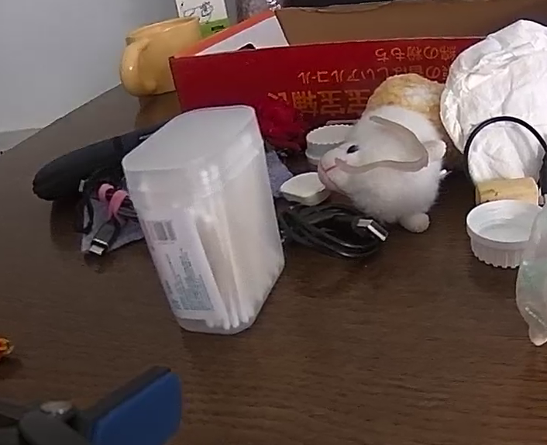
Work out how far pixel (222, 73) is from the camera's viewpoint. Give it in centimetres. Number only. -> 45.7
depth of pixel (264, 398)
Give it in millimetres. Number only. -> 212
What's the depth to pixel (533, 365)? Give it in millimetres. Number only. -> 195
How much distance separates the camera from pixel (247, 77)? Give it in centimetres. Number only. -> 45.1
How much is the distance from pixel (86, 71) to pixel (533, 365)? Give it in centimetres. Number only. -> 117.1
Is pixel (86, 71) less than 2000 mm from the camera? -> Yes
